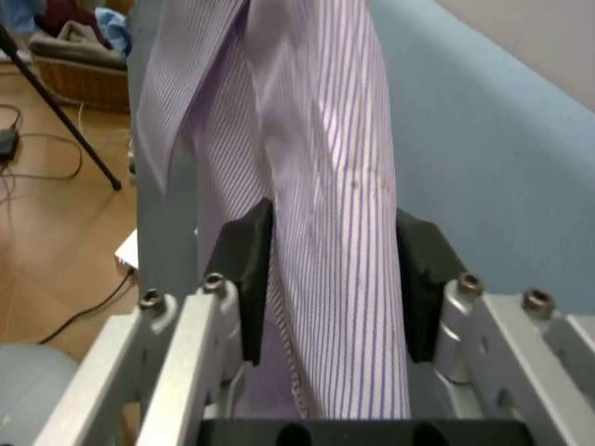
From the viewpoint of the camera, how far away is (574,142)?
0.49 meters

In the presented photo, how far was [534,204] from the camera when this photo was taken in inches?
20.50

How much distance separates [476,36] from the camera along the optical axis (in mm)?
643

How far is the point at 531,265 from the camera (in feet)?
1.73

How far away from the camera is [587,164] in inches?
18.74

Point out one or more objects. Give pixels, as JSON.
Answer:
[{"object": "shirt fabric", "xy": [330, 280]}]

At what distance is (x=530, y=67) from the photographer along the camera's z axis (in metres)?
0.58

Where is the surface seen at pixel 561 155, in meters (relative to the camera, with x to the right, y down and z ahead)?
(0.447, -0.087, 0.499)

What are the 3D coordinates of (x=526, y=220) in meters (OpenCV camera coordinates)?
(0.408, -0.006, 0.526)

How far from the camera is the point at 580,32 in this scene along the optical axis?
51.0 cm

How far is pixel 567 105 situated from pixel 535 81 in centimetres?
6.5

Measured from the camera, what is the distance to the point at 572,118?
507 millimetres
